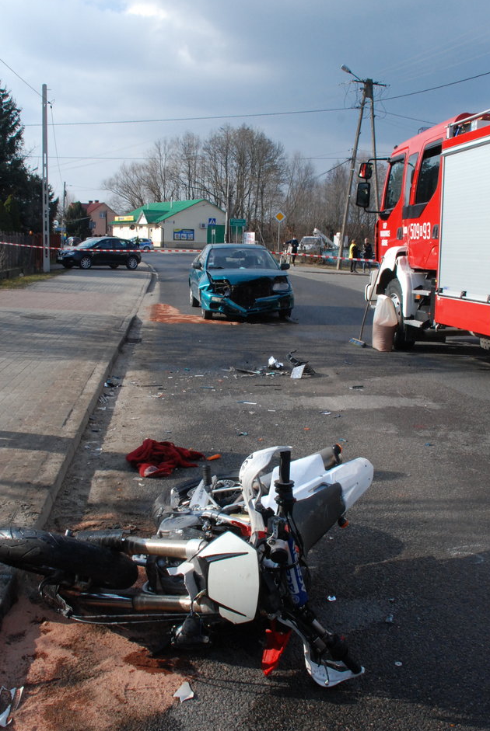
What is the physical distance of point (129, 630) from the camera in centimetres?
339

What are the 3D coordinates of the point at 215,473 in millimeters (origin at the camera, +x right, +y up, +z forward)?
(-216, -800, 5384)

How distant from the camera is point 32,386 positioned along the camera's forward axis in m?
8.00

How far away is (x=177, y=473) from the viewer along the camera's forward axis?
5.55 m

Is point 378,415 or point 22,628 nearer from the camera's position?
point 22,628

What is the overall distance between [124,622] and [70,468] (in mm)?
2496

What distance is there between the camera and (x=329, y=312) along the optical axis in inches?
707

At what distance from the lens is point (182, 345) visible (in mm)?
12204

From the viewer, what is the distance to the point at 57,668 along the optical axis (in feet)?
10.1

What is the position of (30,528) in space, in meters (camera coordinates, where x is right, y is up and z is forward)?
(-1.08, -0.82, 3.63)

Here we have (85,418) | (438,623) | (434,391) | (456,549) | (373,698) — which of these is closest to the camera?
(373,698)

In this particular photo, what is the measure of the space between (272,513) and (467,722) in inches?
42.5

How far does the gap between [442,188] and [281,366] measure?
129 inches

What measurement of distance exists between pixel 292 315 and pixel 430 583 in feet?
44.5

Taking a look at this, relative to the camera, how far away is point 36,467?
17.2 feet

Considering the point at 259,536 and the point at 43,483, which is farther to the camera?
the point at 43,483

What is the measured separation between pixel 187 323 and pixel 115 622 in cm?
1212

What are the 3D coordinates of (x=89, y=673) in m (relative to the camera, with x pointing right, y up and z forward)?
(-0.65, -1.29, 3.03)

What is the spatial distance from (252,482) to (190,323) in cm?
1172

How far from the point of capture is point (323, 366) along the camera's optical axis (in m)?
10.5

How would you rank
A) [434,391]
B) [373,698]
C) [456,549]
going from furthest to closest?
[434,391] → [456,549] → [373,698]

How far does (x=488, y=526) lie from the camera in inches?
182

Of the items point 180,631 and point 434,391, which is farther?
point 434,391
